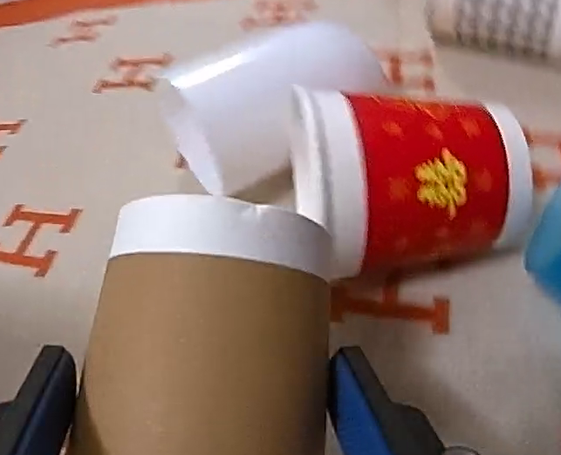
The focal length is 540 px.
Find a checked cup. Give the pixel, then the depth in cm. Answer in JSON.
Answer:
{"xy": [505, 2], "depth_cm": 25.6}

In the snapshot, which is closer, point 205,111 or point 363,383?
point 363,383

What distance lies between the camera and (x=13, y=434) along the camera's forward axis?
7.7 cm

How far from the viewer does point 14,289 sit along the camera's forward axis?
22.0 cm

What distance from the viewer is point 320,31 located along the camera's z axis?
22.9 cm

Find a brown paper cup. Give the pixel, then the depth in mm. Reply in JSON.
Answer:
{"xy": [208, 403], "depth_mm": 93}

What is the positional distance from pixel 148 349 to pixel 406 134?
0.105 m

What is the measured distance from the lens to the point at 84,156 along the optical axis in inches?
11.10

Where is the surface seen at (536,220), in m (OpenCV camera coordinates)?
(0.108, -0.002, 0.206)

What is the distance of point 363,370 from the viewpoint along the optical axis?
0.107 m

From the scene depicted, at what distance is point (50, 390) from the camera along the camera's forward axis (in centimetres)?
9.3

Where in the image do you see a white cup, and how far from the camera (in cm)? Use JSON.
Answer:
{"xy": [270, 106], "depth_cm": 21.1}

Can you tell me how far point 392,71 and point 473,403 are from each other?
19.8 cm

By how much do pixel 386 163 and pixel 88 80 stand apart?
0.261 m

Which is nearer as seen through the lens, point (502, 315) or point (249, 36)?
point (502, 315)

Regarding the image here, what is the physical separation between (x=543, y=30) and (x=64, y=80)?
31.7 centimetres

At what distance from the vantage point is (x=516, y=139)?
0.167 meters

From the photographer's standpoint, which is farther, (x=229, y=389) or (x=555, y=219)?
(x=555, y=219)

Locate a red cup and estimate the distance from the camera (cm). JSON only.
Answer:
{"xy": [418, 185], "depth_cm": 15.9}

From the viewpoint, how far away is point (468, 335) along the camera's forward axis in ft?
0.582

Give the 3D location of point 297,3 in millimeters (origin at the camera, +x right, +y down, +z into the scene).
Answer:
(16, -166, 375)
